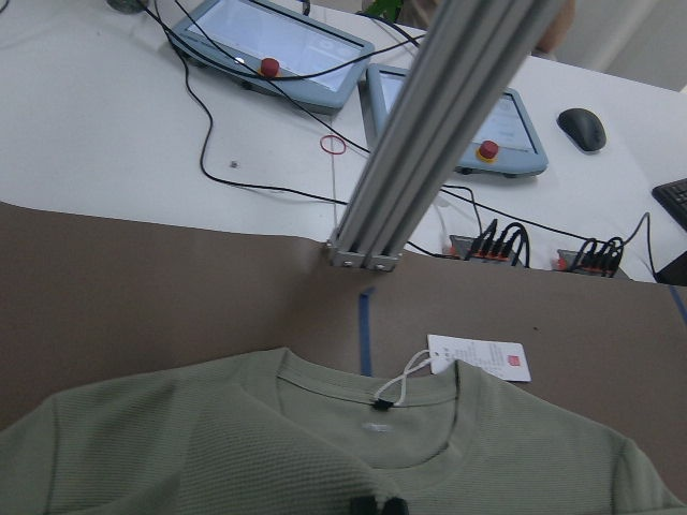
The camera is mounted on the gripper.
**Is it the spot at (615, 134) or the spot at (482, 23) that's farther from the camera?**
the spot at (615, 134)

**What's the distance to the spot at (551, 184) from the camera position?**
87.9 centimeters

**Which one is less deep in the scene, the spot at (452, 60) or the spot at (170, 195)?**
the spot at (452, 60)

**distance camera the spot at (102, 239)**
43.2 centimeters

**How far off is the spot at (152, 158) from whoever took this picture?**
64.8 centimeters

